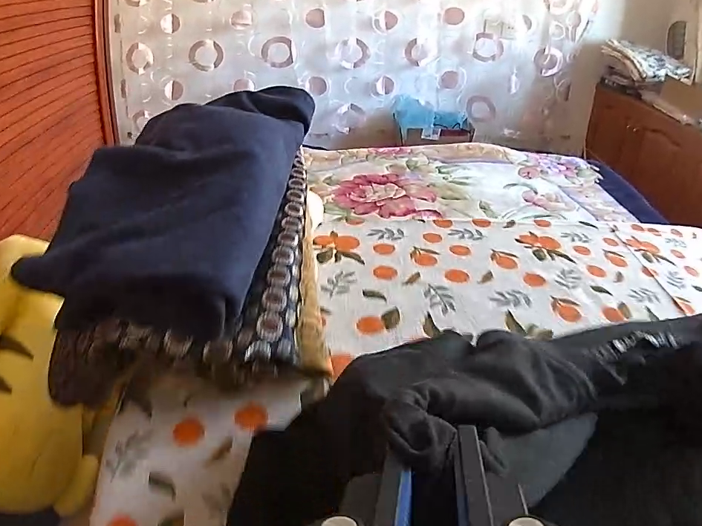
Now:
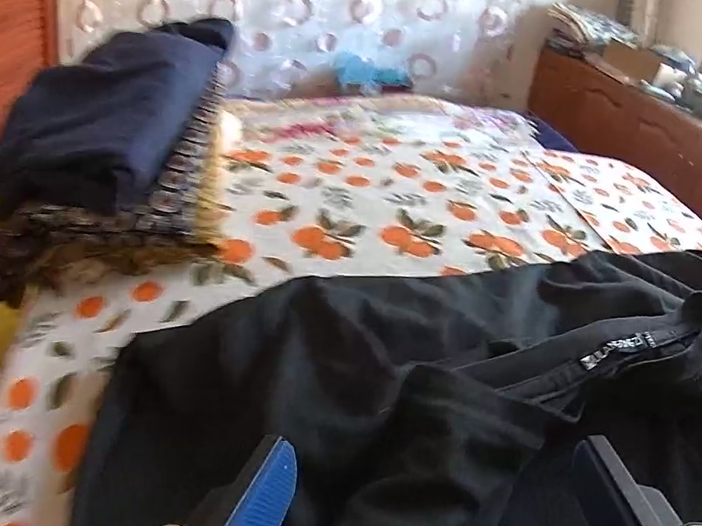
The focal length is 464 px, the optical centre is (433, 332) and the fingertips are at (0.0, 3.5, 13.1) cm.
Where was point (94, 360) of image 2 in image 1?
[200, 497]
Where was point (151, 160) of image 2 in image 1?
[247, 278]
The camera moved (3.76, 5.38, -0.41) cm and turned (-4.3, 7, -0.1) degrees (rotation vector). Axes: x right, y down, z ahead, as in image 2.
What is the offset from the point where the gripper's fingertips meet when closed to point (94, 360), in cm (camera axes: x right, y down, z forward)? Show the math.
Match in image 1: (200, 497)
Lens distortion: too large to triangulate
Depth by eye: about 19.4 cm
Right of the camera: about -17.7 cm
Down from the camera: about 1.5 cm
From the fingertips = (right, down, depth) - fingertips = (-17.7, 1.5, 19.4) - (0.0, 3.5, 13.1) = (-17.7, -2.0, 6.3) cm
Would closing now pinch that exact spot? no
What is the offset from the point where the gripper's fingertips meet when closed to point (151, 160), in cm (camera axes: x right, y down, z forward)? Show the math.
Match in image 1: (247, 278)
Lens distortion: too large to triangulate
Depth by eye: about 21.9 cm
Right of the camera: about -16.4 cm
Down from the camera: about -10.0 cm
From the fingertips = (right, down, depth) - fingertips = (-16.4, -10.0, 21.9) - (0.0, 3.5, 13.1) = (-16.4, -13.5, 8.8) cm
Would closing now pinch that exact spot? no
